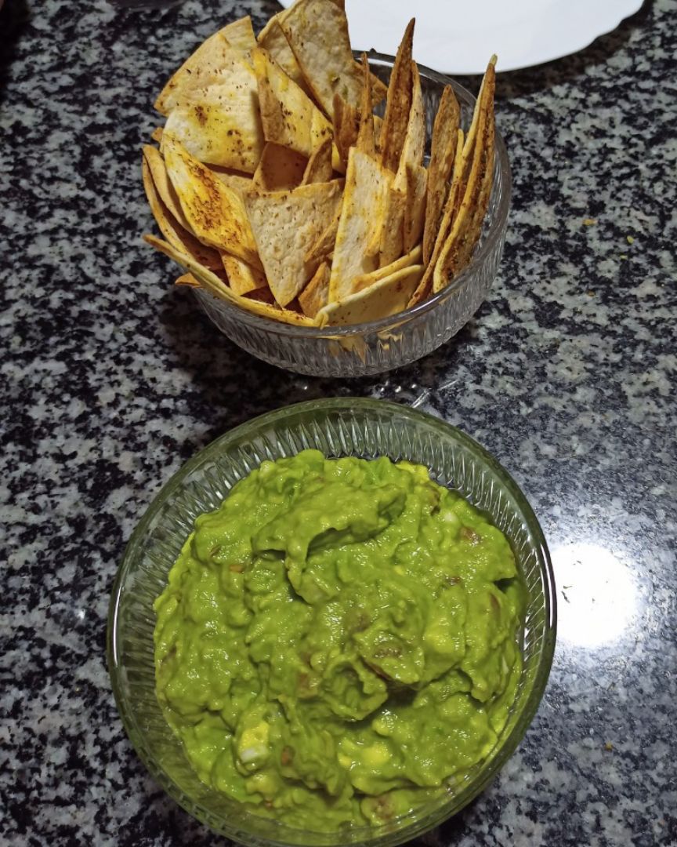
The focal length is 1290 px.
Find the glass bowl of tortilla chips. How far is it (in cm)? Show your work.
Location: (402, 325)
Edges: (300, 372), (506, 154)
Size in the image = sqrt((506 - 300)^2 + (372 - 154)^2) = 300 px
Real size: about 10.7 cm
Distance = focal length * real size / size in the image = 1290 * 10.7 / 300 = 46.0 cm
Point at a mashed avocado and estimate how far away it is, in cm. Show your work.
Location: (338, 641)
Edges: (219, 787), (454, 493)
Size in the image = sqrt((454 - 219)^2 + (787 - 493)^2) = 376 px
Real size: about 11.7 cm
Distance = focal length * real size / size in the image = 1290 * 11.7 / 376 = 40.1 cm
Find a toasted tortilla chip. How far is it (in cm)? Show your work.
Location: (472, 194)
Edges: (444, 287), (494, 59)
Size in the image = sqrt((494 - 444)^2 + (287 - 59)^2) = 233 px
Real size: about 8.1 cm
Distance = focal length * real size / size in the image = 1290 * 8.1 / 233 = 44.8 cm
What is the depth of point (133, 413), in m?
0.52
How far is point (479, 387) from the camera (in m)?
0.51
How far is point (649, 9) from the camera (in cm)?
59.9
